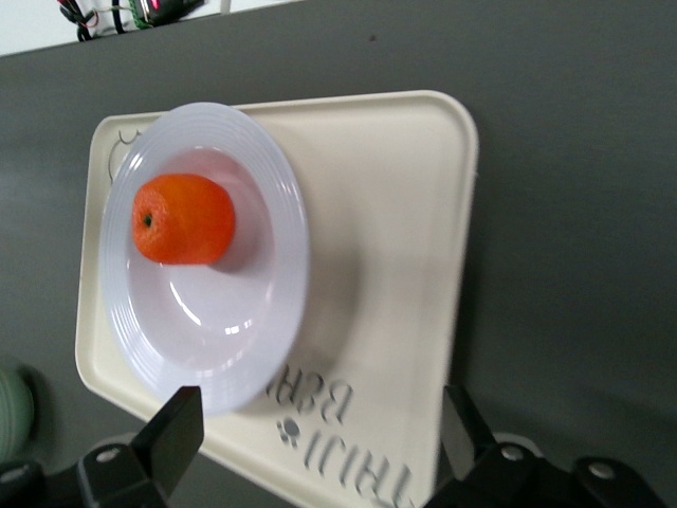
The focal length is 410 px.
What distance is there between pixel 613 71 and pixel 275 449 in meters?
0.31

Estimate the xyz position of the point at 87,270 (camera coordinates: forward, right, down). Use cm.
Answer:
(41.4, -26.0, 1.5)

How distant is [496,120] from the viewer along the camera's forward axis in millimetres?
221

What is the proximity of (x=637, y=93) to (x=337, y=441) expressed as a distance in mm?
256

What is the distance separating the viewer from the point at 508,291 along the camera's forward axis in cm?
21.9

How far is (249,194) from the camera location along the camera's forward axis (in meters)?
0.30

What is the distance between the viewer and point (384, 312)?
252 millimetres

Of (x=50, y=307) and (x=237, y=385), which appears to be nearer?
(x=237, y=385)

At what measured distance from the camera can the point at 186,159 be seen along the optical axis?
0.32 m

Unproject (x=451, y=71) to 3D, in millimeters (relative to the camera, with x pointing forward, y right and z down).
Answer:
(233, 63, -105)

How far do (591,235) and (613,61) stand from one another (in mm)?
83

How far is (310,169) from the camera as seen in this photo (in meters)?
0.28

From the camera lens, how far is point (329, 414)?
0.27m

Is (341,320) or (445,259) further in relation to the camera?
(341,320)

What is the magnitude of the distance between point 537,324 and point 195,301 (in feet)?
0.85

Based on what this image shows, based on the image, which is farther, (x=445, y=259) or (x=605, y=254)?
(x=445, y=259)

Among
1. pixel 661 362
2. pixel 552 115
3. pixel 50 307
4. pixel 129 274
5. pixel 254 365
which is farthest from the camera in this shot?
pixel 50 307

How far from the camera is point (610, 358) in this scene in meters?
0.20

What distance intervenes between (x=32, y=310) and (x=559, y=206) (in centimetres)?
57.2

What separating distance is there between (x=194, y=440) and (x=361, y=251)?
14.9cm

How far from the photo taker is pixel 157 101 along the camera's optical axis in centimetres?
37.1

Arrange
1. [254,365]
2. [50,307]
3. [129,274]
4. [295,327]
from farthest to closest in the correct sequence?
[50,307]
[129,274]
[254,365]
[295,327]

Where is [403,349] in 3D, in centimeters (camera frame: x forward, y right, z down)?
(24.6, 3.7, 5.7)
